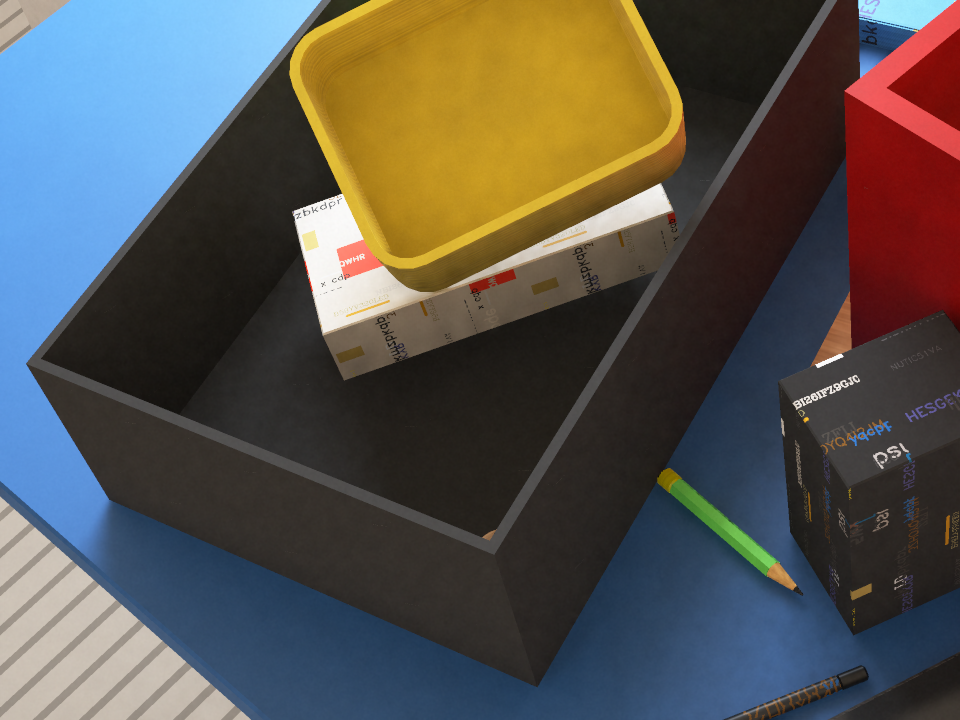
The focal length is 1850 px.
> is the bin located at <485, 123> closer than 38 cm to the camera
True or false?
False
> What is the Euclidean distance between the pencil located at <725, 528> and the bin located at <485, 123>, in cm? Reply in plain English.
Measured in 3D, the distance from the pencil located at <725, 528> to the bin located at <485, 123> is 23.1 cm.
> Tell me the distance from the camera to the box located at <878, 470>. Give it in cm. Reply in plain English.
From the viewpoint of this photo, the box located at <878, 470> is 75.7 cm away.
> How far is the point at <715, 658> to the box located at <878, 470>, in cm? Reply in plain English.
The direct distance between the point at <715, 658> and the box located at <878, 470> works out to 14.7 cm.
